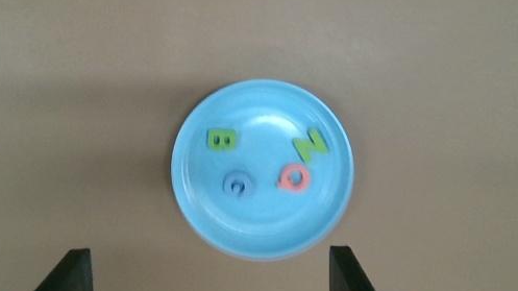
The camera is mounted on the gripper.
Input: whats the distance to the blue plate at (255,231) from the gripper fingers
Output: 30.8 cm.
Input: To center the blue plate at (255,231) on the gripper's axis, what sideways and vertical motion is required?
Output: 3.5 cm right, 11.5 cm down.
